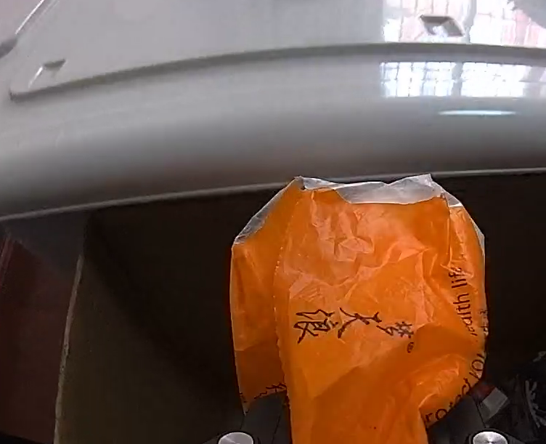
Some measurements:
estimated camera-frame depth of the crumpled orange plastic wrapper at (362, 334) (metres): 0.09
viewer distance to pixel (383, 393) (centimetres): 8
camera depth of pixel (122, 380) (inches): 9
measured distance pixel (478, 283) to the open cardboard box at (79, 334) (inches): 7
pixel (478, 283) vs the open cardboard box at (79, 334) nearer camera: pixel (478, 283)
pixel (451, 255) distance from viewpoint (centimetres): 10
